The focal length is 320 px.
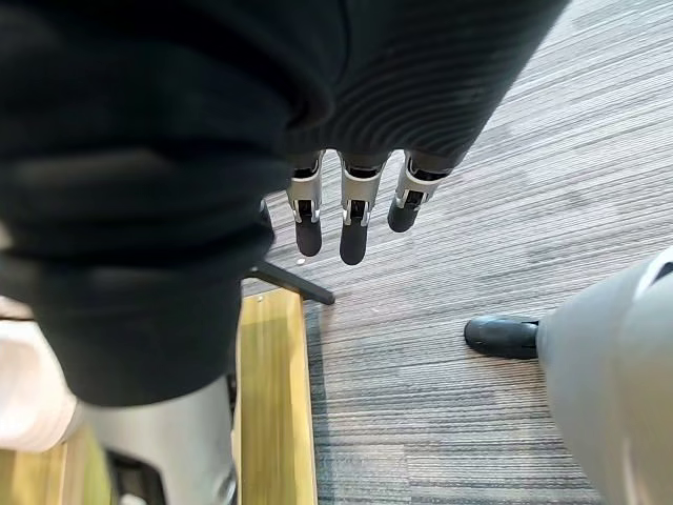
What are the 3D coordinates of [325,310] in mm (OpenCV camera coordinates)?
(-3, 102, 675)

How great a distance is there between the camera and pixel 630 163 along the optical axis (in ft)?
1.636

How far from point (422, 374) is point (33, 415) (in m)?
0.508

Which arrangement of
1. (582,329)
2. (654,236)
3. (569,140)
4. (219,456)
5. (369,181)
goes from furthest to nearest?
(569,140) > (654,236) > (582,329) > (369,181) > (219,456)

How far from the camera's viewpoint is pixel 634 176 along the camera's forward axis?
0.492 meters

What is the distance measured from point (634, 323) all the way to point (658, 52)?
0.685 meters

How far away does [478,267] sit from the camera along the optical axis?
22.01 inches

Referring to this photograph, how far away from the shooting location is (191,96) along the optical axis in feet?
0.124

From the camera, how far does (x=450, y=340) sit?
0.548m

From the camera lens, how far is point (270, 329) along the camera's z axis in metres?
0.575

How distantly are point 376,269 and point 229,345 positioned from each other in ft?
1.956

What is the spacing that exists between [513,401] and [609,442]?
1.274ft

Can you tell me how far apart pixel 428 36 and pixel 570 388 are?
0.237 m

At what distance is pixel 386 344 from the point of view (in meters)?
0.596

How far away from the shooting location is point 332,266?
27.35 inches

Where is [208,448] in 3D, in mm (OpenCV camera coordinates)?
(-22, 34, 58)

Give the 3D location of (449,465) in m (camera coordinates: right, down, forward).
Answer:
(0.194, 0.322, 0.503)

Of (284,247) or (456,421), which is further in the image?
(284,247)

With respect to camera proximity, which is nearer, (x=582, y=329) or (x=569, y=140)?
(x=582, y=329)

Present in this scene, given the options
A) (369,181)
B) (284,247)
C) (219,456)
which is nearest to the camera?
(219,456)

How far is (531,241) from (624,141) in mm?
214

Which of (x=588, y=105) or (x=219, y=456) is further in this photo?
(x=588, y=105)

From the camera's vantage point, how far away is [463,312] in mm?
551
